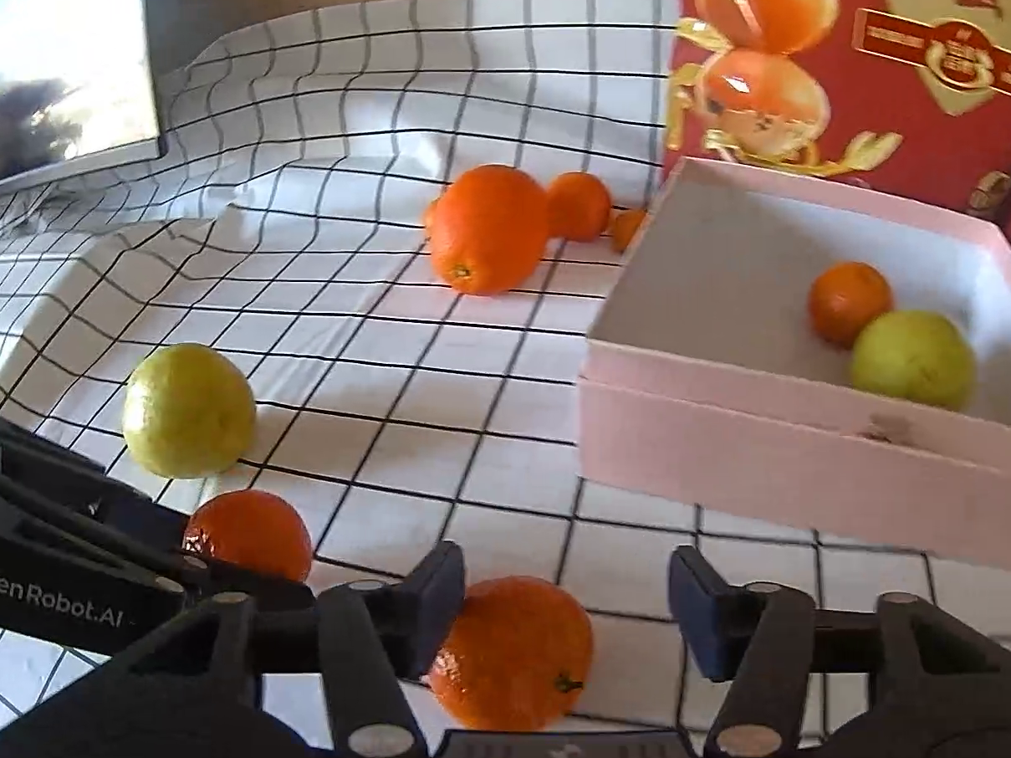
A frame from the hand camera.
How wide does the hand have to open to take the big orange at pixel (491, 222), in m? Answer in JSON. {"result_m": 0.066}
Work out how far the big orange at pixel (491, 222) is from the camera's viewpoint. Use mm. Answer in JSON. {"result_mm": 318}
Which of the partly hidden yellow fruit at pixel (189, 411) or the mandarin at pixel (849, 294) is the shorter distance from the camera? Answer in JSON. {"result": "partly hidden yellow fruit"}
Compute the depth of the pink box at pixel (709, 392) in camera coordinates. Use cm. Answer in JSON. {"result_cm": 20.2}
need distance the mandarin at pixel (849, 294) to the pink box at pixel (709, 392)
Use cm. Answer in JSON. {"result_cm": 14.0}
